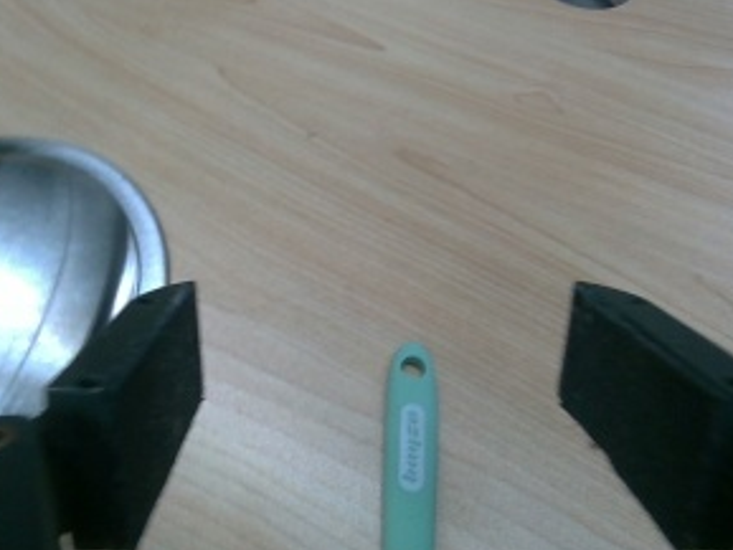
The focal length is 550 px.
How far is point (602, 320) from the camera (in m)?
0.09
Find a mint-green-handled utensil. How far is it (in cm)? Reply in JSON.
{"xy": [409, 477], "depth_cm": 15.1}
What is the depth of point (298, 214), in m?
0.20
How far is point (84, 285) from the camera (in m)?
0.19
